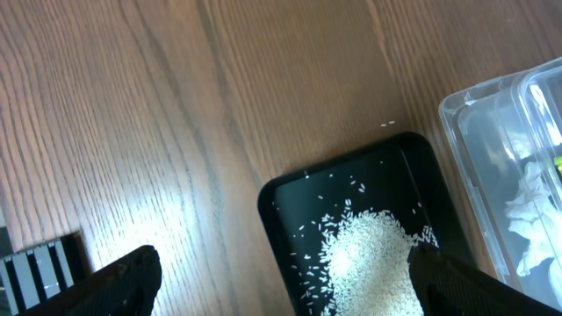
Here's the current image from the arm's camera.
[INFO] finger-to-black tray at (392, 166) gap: 261 millimeters
